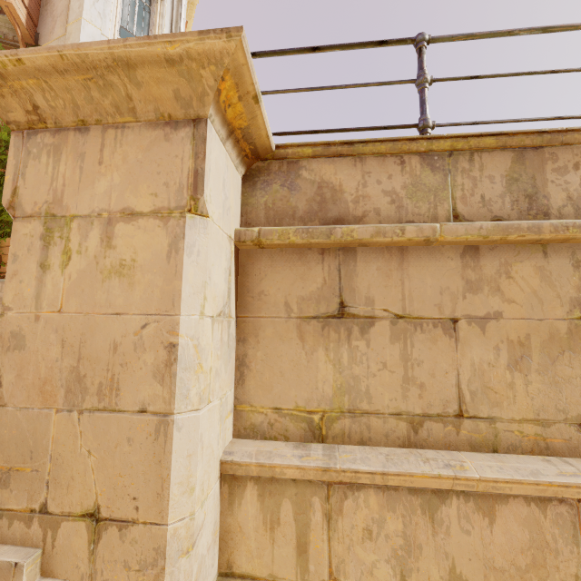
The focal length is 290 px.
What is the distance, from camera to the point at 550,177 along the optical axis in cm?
194

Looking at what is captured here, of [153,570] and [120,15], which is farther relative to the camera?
[120,15]

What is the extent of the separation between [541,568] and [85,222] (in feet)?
9.83

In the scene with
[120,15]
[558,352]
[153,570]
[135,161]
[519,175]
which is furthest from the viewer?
[120,15]

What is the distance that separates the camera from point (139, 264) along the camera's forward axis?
1476 millimetres

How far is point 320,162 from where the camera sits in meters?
2.13

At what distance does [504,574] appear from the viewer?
1526mm

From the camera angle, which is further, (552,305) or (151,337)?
(552,305)

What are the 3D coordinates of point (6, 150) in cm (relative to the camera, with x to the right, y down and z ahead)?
(-900, -445, 921)

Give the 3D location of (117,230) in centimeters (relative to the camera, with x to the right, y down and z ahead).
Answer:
(-90, -31, 151)

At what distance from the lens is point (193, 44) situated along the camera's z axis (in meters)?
1.33

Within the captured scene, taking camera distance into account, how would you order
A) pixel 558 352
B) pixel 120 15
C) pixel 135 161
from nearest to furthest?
1. pixel 135 161
2. pixel 558 352
3. pixel 120 15

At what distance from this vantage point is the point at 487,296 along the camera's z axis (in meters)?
1.89

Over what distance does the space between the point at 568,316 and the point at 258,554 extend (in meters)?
2.36

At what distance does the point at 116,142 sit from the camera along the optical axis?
1.58 meters

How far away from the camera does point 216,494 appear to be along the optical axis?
166cm

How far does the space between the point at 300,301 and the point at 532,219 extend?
5.35 feet

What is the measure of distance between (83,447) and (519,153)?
123 inches

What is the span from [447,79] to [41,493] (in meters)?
3.58

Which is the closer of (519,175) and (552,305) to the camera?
(552,305)

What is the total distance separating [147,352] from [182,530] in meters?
0.83

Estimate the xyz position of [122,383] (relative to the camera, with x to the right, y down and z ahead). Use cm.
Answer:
(-82, 45, 141)

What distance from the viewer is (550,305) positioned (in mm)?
1844
